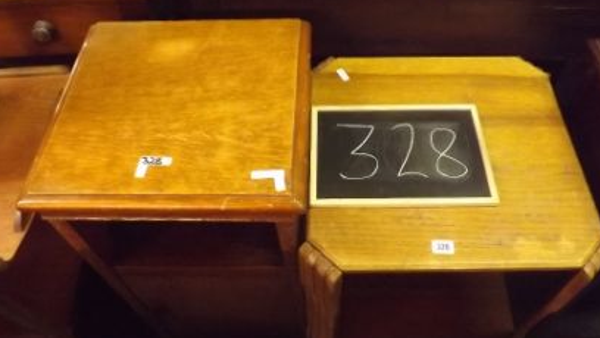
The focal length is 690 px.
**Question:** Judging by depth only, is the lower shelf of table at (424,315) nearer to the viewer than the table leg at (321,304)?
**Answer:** no

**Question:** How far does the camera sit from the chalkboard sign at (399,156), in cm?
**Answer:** 132.1 centimeters

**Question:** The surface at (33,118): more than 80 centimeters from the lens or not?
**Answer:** yes

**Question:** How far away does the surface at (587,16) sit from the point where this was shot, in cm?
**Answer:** 168.3 centimeters

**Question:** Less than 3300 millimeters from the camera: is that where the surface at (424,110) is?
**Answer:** yes

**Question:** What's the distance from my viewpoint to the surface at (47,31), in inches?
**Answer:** 58.3 inches

